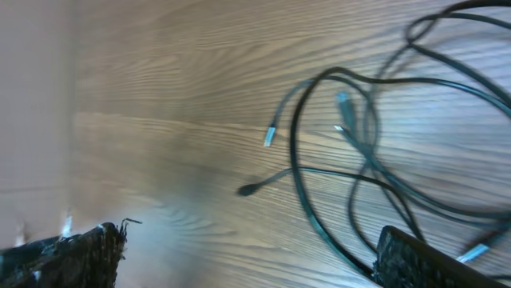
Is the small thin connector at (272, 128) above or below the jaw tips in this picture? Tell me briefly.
In the picture, the small thin connector at (272, 128) is above the jaw tips.
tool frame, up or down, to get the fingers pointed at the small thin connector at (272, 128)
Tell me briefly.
The gripper should go down.
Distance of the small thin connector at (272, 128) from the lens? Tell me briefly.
The depth is 365 millimetres.
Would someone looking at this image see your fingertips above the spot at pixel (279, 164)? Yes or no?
No.
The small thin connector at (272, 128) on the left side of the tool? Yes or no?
No
